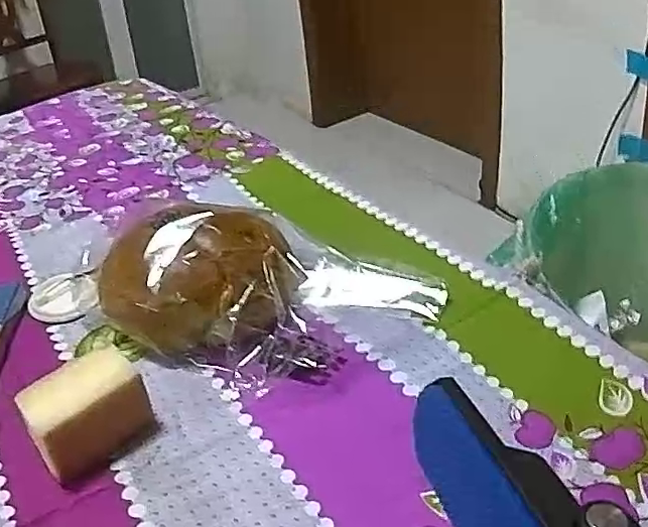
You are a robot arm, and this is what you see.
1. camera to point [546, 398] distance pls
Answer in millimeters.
249 mm
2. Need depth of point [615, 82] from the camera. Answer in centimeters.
128.2 cm
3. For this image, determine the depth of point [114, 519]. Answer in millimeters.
206 mm
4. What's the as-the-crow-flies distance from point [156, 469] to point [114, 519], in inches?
1.1 in
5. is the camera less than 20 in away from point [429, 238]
yes
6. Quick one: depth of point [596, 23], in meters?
1.254 m
